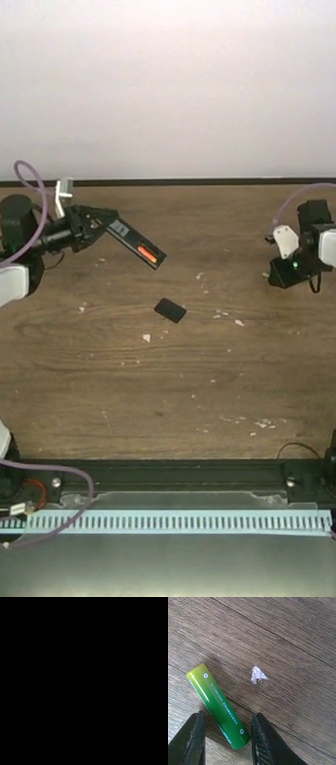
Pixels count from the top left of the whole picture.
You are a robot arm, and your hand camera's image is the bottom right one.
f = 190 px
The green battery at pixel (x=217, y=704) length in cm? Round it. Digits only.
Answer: 4
